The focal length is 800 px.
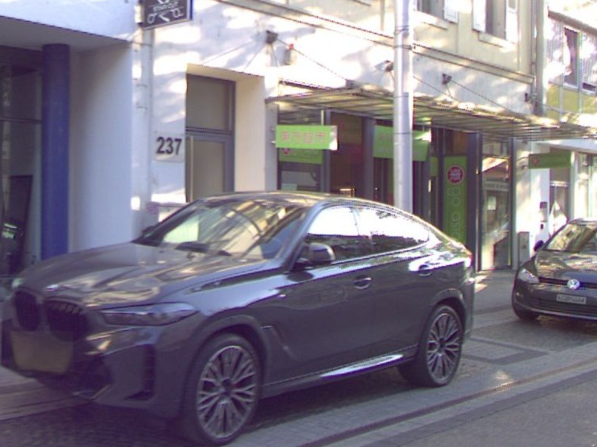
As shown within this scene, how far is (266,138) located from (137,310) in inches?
322

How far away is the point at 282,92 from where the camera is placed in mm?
12775

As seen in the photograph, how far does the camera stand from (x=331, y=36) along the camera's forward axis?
1440cm

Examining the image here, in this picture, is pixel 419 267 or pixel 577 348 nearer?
pixel 419 267

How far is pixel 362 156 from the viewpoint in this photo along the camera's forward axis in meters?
18.8

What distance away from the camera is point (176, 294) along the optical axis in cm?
520

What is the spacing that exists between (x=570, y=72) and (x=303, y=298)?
62.3 ft

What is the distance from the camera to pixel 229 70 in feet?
42.2

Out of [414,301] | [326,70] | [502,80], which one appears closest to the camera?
[414,301]

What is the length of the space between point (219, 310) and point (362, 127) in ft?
44.8

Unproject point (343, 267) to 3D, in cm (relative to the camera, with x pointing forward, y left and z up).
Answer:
(650, -32, -33)

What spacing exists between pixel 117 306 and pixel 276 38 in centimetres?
883

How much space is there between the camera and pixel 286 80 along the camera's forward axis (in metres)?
13.1

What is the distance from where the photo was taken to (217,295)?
533 cm

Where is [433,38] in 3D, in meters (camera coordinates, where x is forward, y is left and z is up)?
(17.50, -2.69, 3.71)

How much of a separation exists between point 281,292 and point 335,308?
72 cm

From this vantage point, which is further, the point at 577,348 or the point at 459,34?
the point at 459,34

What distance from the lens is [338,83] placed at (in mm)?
12253

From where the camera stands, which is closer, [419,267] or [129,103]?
[419,267]

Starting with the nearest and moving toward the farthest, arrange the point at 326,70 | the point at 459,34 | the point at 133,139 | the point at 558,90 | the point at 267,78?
the point at 133,139, the point at 267,78, the point at 326,70, the point at 459,34, the point at 558,90

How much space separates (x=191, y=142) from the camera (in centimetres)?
1405

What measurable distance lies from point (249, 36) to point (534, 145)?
1076 centimetres

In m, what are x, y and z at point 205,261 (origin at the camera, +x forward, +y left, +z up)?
(5.67, 0.66, -0.26)
